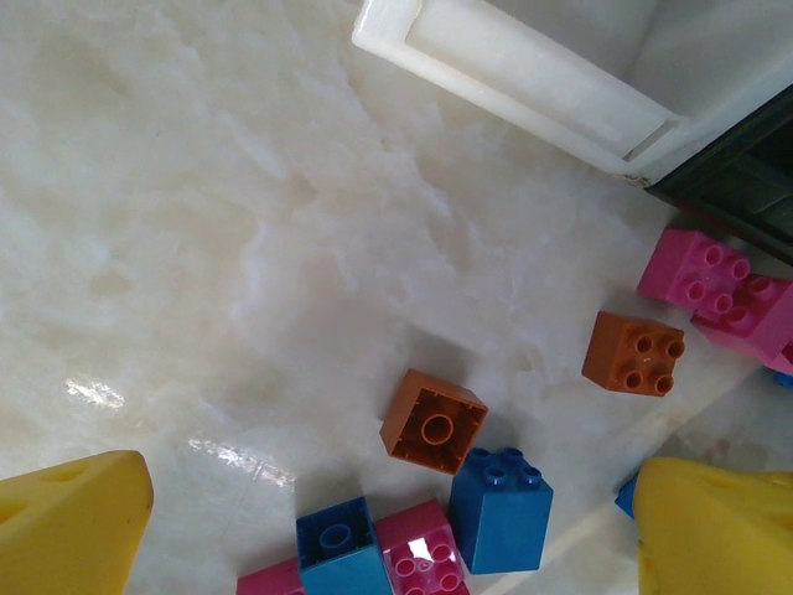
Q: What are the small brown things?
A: They are toy building blocks, one showing its studs and the other its hollow underside.
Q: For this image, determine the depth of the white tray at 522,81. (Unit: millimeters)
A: approximately 156 millimetres
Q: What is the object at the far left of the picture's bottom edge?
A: A yellow gripper finger
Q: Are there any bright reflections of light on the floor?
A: Yes, small bright patches of glare show on the shiny surface at the lower left.
